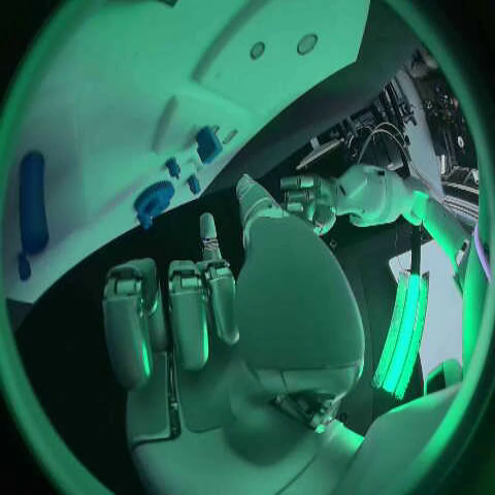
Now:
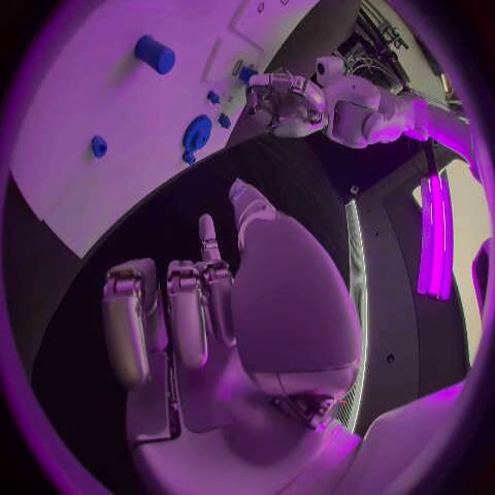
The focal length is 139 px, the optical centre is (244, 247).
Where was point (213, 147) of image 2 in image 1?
[182, 202]
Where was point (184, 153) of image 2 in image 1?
[137, 215]
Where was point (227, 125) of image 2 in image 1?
[194, 189]
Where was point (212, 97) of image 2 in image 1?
[173, 167]
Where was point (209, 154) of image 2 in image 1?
[178, 205]
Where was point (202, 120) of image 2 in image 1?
[159, 190]
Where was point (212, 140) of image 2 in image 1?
[180, 196]
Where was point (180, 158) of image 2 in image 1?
[136, 217]
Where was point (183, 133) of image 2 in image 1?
[134, 201]
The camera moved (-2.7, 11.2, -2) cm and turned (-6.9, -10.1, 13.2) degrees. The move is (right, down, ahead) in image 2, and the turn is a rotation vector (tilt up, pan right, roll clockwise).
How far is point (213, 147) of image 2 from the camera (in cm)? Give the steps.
Same point in image 1: (182, 202)
Lens distortion: too large to triangulate
Depth by eye ≈ 31.4 cm
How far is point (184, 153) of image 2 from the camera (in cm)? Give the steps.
Same point in image 1: (137, 215)
Lens distortion: too large to triangulate
Depth by eye ≈ 22.5 cm
